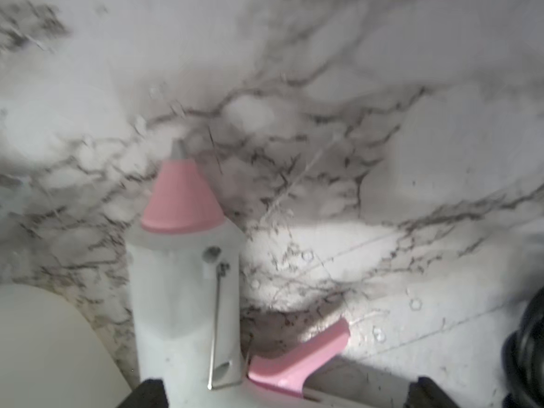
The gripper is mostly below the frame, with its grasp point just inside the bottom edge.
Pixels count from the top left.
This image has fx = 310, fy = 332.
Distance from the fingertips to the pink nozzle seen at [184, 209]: 71 millimeters.
